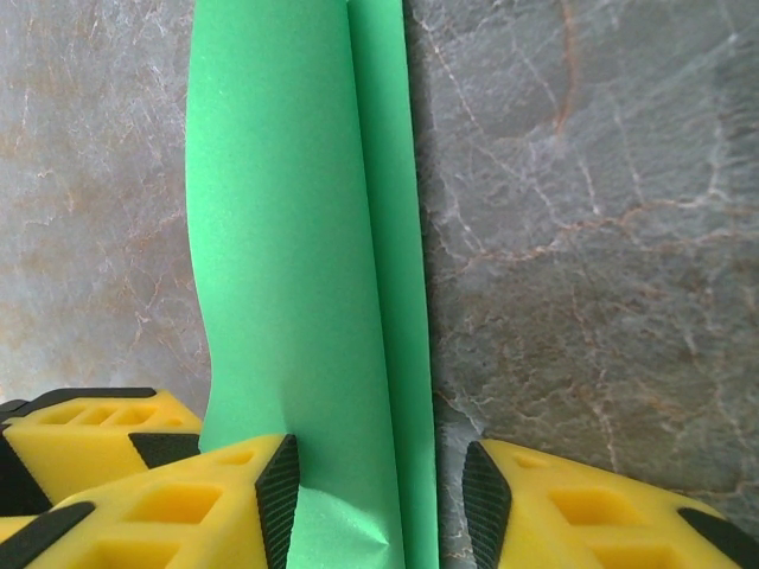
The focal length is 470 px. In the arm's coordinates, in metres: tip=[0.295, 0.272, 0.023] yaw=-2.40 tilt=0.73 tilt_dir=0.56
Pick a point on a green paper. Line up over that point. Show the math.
Green paper: at (317, 326)
Where the gripper would land: (386, 455)
Gap right in the picture ~ -0.006 m
Gap up in the picture ~ 0.030 m
Picture right, in the arm's axes = (cos(yaw), sin(yaw)) = (cos(-2.40), sin(-2.40)) = (-0.737, -0.675)
Picture up, in the arm's axes = (-sin(yaw), cos(yaw)) = (0.675, -0.737)
Move = gap right * picture right + gap up * picture up = -0.006 * (-0.737, -0.675) + 0.030 * (0.675, -0.737) = (0.025, -0.018) m
Goal = tip + move = (0.295, 0.272) + (0.025, -0.018) = (0.320, 0.254) m
Length of the move = sqrt(0.025**2 + (-0.018)**2) = 0.031 m
Lined up before moving (within 0.02 m)? 0.031 >= 0.02, so no
